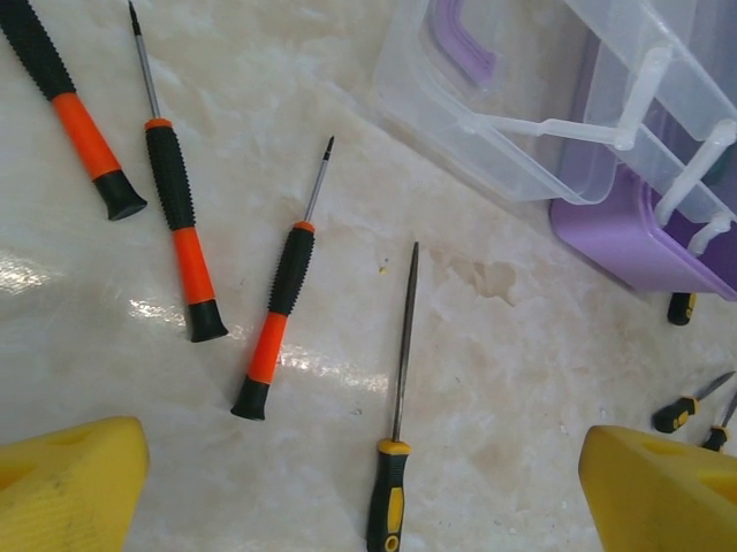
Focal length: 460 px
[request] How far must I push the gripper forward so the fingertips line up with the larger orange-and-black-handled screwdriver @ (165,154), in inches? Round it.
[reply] 5
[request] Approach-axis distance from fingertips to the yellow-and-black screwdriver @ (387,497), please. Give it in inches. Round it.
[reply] 4
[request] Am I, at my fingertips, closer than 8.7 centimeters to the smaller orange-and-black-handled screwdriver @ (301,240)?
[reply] No
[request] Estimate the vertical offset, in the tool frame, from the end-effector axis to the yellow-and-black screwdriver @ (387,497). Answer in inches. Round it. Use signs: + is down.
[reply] 5
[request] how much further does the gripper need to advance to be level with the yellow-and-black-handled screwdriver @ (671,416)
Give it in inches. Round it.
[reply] 9
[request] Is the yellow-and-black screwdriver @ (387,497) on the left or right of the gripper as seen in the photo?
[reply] right
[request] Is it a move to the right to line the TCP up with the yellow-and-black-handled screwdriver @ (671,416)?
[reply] Yes
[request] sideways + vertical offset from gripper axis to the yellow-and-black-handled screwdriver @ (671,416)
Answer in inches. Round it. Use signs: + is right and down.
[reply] 10, 8
